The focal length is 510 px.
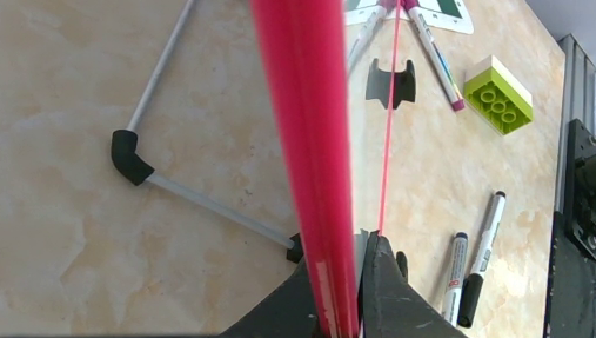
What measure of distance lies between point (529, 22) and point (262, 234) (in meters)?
0.559

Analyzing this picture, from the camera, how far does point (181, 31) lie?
0.288 metres

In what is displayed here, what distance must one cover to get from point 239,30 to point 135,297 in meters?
0.173

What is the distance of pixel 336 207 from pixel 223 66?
0.248 metres

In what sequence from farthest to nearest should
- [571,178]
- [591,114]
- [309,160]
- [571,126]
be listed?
[591,114]
[571,126]
[571,178]
[309,160]

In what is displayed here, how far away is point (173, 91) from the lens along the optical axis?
0.269 meters

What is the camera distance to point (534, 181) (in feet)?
1.590

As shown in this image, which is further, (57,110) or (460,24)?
(460,24)

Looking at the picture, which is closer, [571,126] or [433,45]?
[433,45]

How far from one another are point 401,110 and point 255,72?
5.24 inches

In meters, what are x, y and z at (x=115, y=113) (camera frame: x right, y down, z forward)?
(-0.084, -0.025, 0.245)

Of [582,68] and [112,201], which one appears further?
[582,68]

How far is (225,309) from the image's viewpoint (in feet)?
0.775

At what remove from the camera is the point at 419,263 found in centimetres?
33.1

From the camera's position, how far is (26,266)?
0.650 ft

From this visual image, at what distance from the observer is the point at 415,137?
1.268ft

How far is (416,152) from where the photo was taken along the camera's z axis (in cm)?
38.1

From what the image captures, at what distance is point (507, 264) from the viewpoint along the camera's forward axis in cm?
39.6

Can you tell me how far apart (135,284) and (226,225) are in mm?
53

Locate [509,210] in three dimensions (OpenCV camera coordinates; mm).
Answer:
(187, 36, 432)

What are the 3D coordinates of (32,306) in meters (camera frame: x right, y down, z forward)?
(-0.097, 0.051, 0.194)

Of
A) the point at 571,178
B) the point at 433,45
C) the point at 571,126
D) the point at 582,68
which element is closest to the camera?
the point at 433,45

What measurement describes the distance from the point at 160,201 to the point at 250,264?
0.053 metres
